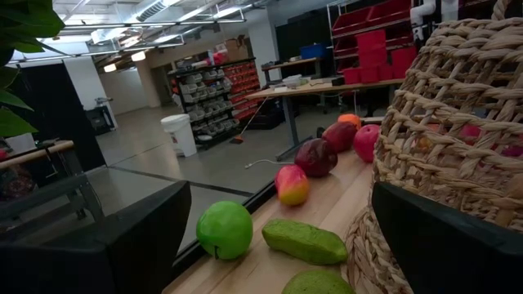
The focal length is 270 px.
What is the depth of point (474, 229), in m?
0.066
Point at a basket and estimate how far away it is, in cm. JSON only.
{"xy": [454, 166], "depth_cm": 17.1}
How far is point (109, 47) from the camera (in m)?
5.237
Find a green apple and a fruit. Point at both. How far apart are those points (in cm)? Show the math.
Green apple: pixel (224, 227), depth ≈ 36.0 cm
Fruit: pixel (313, 244), depth ≈ 32.7 cm
Offset in the image plane ≈ 11.6 cm
Depth offset = 36.0 − 32.7 = 3.3 cm
Distance = √(offset in the image plane² + depth offset²) = √(11.6² + 3.3²) = 12.1 cm
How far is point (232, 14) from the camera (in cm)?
546.5
